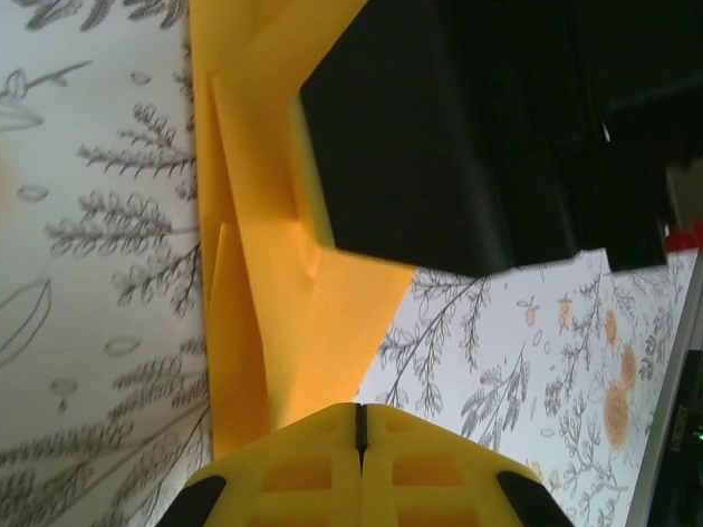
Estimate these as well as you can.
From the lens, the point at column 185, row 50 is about 11.4 centimetres away.
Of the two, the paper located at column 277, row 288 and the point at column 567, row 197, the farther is the paper located at column 277, row 288.
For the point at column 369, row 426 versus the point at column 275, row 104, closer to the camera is the point at column 369, row 426.
